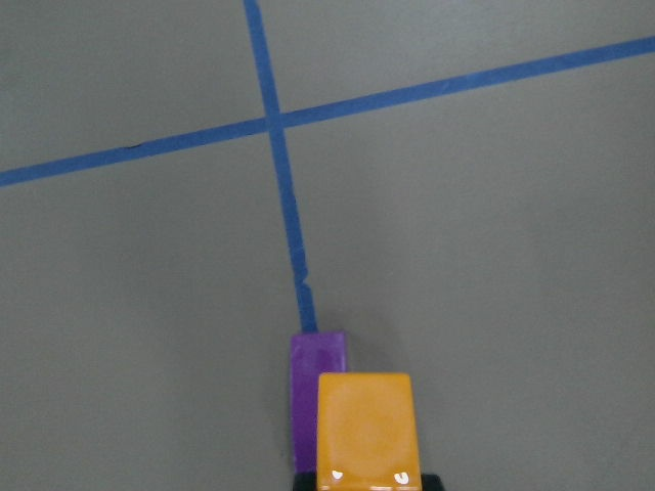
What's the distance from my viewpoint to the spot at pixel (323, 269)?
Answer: It's about 292 millimeters away.
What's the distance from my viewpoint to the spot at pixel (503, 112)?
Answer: It's about 289 millimeters away.
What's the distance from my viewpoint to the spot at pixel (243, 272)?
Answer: It's about 297 millimeters away.
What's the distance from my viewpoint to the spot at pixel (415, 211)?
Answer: It's about 289 millimeters away.
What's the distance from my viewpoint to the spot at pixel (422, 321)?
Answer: It's about 283 millimeters away.
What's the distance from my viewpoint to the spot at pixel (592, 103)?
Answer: It's about 283 millimeters away.
